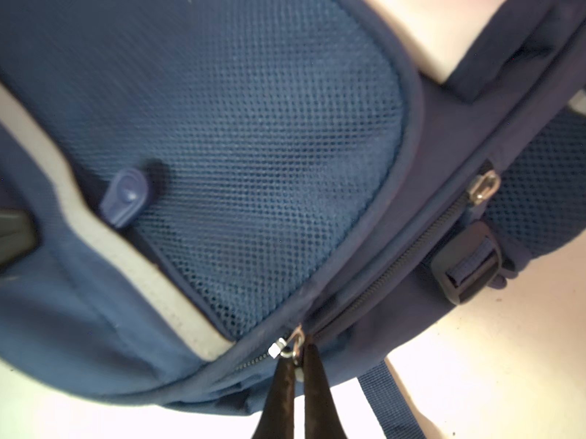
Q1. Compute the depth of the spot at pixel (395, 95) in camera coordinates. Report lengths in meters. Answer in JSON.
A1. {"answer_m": 0.064}

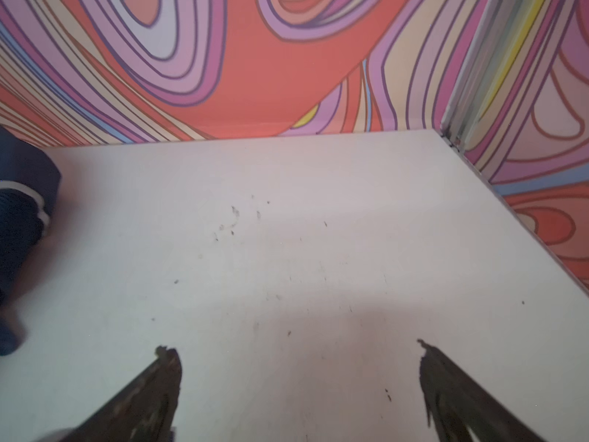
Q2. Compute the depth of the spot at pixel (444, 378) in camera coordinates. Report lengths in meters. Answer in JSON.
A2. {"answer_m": 0.081}

